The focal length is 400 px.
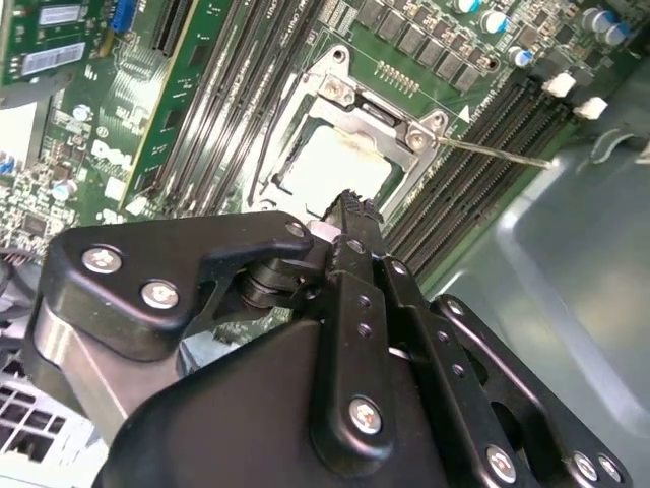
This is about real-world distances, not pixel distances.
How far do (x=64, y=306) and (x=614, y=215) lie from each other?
0.628 ft

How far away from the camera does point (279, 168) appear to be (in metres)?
0.20

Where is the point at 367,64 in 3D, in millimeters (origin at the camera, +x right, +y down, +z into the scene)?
(20, -79, 179)

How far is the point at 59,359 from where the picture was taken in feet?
0.23

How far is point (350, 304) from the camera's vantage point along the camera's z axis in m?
0.09

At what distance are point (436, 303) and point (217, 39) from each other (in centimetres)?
14.1

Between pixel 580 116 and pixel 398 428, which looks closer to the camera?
pixel 398 428

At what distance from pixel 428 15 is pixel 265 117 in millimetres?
83

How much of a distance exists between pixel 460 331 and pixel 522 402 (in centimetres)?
2.2

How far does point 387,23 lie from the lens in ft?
0.54

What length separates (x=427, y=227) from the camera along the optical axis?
22.4 centimetres

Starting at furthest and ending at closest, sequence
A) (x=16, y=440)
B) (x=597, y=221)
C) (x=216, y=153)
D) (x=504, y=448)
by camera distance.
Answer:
(x=16, y=440)
(x=216, y=153)
(x=597, y=221)
(x=504, y=448)

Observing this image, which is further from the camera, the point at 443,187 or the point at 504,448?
the point at 443,187

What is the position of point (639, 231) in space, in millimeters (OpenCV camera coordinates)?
(121, -4, 152)

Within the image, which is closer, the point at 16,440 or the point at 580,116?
the point at 580,116

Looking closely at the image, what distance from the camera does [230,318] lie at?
102mm

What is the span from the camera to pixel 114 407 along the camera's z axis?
6.1cm

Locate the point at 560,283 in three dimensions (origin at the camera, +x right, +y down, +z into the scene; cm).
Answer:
(10.2, 1.8, 17.3)

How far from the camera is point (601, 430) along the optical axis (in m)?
0.13

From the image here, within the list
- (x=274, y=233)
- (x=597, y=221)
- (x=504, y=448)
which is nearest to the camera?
(x=504, y=448)

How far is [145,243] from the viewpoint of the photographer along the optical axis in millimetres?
79

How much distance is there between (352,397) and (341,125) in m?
0.15

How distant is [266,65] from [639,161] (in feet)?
0.53
